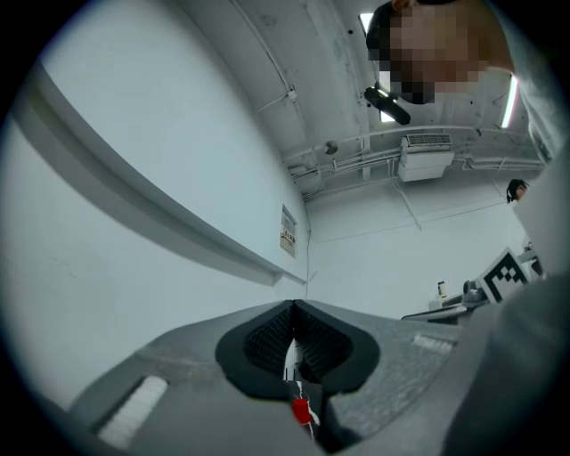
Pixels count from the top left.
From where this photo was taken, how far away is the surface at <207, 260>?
71.3 cm
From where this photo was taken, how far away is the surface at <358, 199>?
221.2 cm
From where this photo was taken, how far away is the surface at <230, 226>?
72.9 cm
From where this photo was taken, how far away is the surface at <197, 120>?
55.3 cm
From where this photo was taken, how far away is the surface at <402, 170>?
172.8 cm
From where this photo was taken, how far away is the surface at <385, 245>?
167.6 cm
